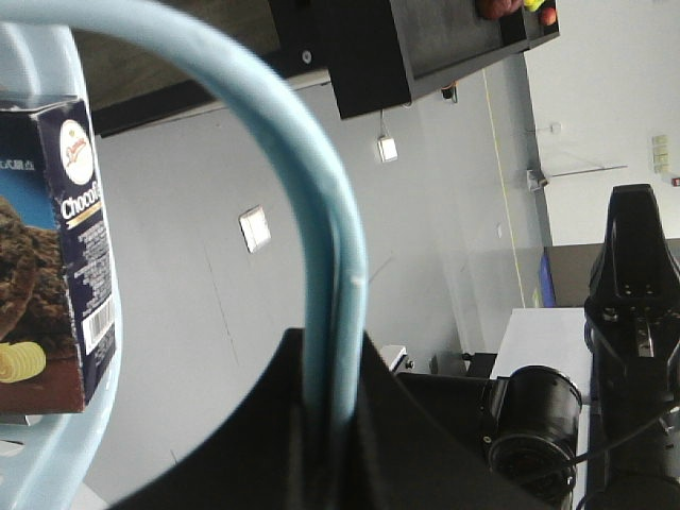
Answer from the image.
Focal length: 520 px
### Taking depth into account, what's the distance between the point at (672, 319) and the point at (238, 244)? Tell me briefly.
It comes to 48.9 in.

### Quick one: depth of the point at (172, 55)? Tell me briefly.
3.0 in, roughly.

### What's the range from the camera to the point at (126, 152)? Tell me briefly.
Its depth is about 46.5 in.

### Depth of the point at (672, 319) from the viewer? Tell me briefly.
Approximately 12.9 in.

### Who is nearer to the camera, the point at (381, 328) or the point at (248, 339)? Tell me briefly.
I'd say the point at (248, 339).

